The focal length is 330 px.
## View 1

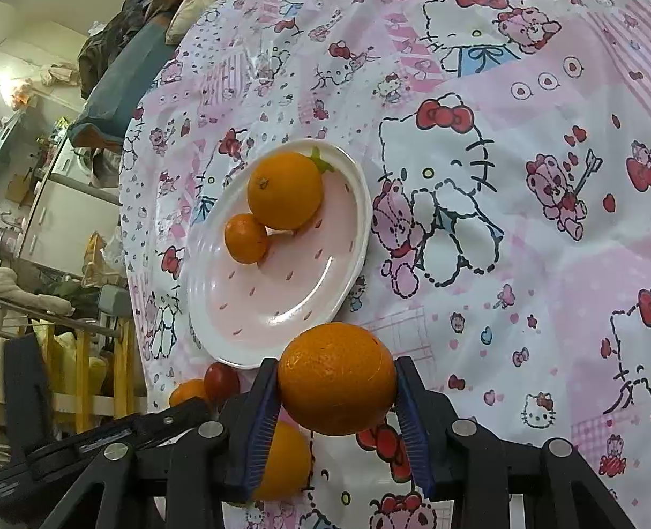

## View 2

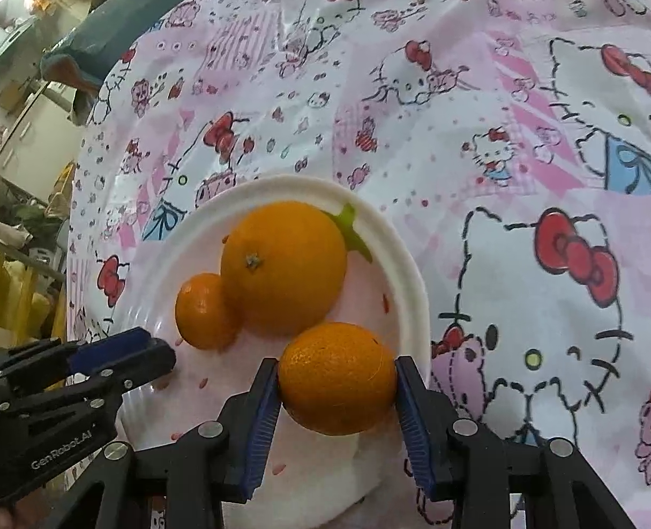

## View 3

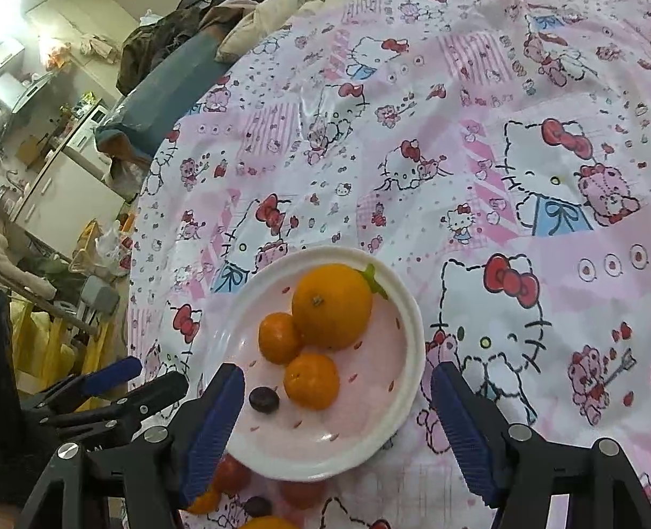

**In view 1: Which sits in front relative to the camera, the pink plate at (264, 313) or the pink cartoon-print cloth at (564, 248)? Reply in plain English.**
The closer one is the pink cartoon-print cloth.

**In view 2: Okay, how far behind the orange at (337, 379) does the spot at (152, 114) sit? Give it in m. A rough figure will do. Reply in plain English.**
Roughly 0.24 m.

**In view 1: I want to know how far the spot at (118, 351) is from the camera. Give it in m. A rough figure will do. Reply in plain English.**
I'd estimate 1.34 m.

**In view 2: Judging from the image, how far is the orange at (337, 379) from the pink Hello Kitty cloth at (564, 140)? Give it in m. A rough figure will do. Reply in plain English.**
Around 0.16 m, point to point.

